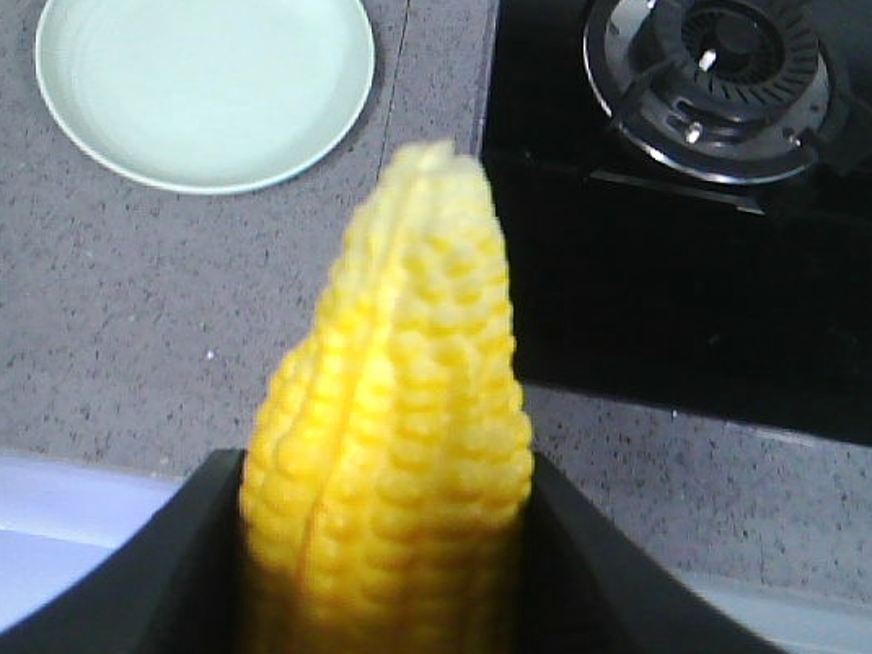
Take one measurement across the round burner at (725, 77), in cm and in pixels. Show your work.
True span: about 16.1 cm
Endpoints: (586, 55), (830, 94)
Span in the image = sqrt((830 - 586)^2 + (94 - 55)^2) = 247 px
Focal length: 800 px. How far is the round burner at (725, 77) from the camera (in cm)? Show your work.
Depth = focal length * true span / span in the image = 800 * 16.1 / 247 = 52.1 cm
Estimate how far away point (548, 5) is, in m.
0.54
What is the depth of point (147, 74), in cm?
48.3
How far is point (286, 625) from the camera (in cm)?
9.7
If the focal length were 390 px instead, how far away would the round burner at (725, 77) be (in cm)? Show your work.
Depth = focal length * true span / span in the image = 390 * 16.1 / 247 = 25.4 cm
